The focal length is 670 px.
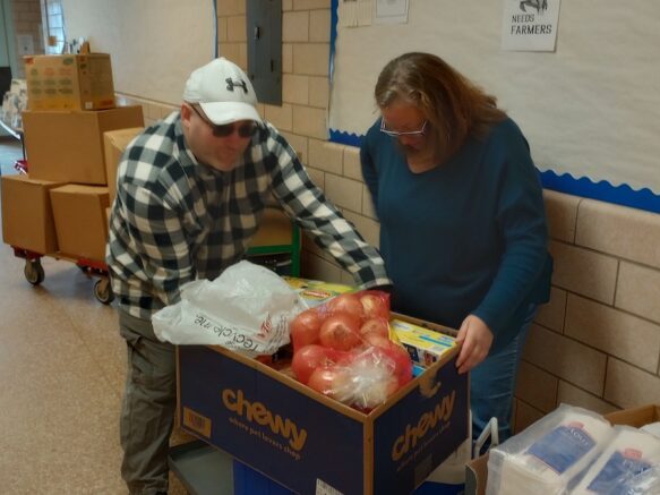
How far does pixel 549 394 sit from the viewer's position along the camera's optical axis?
6.34 ft

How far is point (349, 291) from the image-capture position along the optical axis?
5.38 feet

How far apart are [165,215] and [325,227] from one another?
46 centimetres

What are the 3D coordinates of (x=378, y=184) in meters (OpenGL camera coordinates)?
(0.13, 0.17, -1.82)

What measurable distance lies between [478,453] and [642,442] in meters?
0.44

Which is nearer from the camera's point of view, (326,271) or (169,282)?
(169,282)

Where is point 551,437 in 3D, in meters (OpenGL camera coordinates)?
(0.39, -0.34, -1.21)

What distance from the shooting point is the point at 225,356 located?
1.30m

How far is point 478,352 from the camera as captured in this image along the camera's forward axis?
136 cm

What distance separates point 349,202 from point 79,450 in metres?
1.35

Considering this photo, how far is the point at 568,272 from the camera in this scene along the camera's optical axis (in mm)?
1778

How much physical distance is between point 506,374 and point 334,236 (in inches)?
22.2

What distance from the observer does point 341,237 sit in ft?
5.87

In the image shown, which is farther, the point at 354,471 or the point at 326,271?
the point at 326,271

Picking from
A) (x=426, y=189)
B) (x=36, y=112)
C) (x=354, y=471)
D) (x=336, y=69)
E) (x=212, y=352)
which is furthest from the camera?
(x=36, y=112)

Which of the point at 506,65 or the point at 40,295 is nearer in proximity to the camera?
the point at 506,65

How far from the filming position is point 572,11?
5.36 ft

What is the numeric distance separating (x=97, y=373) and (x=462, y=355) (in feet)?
6.77

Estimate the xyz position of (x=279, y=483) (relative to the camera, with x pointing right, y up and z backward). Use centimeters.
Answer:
(-10, -45, -129)

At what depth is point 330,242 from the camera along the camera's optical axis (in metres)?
1.82

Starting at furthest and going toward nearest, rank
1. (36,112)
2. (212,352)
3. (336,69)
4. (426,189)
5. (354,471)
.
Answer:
1. (36,112)
2. (336,69)
3. (426,189)
4. (212,352)
5. (354,471)

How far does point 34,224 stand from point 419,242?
2.86 metres

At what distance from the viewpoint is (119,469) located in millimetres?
2258
